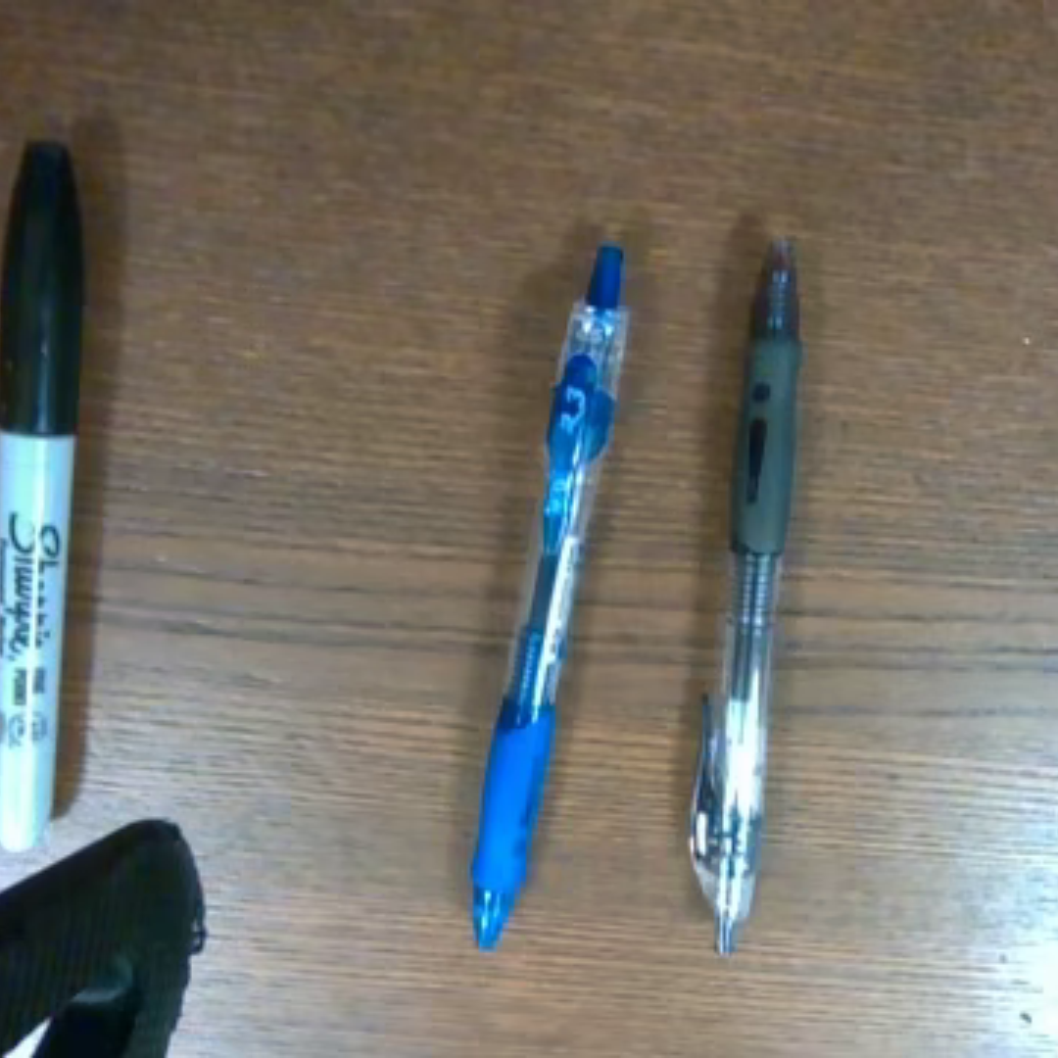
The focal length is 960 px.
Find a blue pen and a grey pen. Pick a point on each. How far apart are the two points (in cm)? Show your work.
Blue pen: at (598, 321), depth ~ 17.0 cm
Grey pen: at (730, 777), depth ~ 19.2 cm
Difference across the image ~ 9.0 cm
Depth difference = 19.2 - 17.0 = 2.2 cm
Straight-line distance = sqrt(difference across the image**2 + depth difference**2) = sqrt(9.0**2 + 2.2**2) = 9.3 cm
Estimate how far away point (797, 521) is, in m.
0.19
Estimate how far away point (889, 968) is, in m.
0.21
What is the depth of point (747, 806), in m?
0.19
